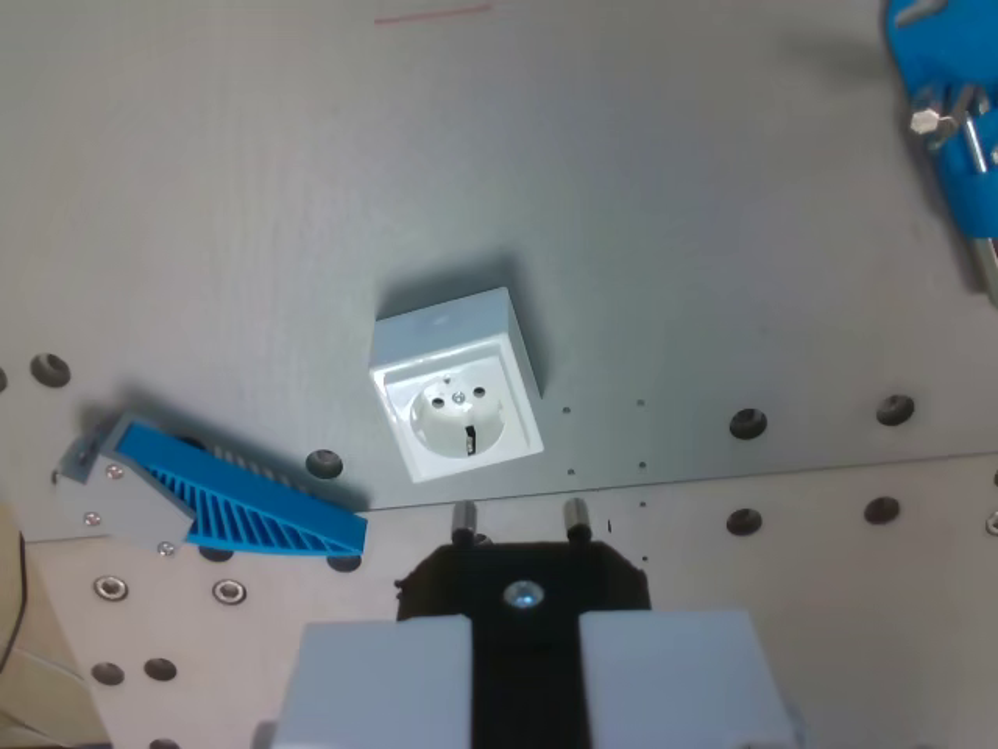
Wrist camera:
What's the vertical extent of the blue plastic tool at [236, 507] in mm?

36 millimetres

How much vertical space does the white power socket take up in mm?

50 millimetres

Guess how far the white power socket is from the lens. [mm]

401 millimetres

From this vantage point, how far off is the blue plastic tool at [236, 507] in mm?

443 millimetres

